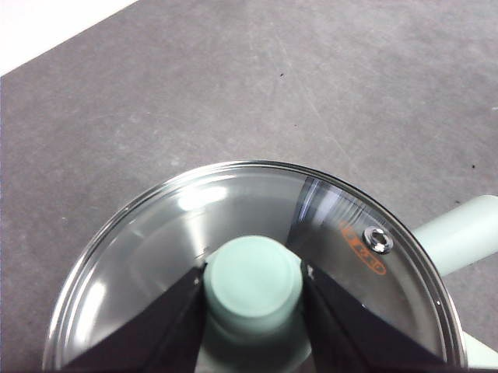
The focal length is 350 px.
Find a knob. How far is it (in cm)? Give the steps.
Pixel: (253, 280)
Edge pixels: (249, 235), (258, 337)
Size in the image = √((258 − 249)² + (337 − 235)²) = 102 px
Actual size ≈ 3.1 cm
Distance = focal length × actual size / size in the image = 350 × 3.1 / 102 = 10.6 cm
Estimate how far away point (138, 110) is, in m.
0.414
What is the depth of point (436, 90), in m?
0.430
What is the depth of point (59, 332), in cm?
14.0
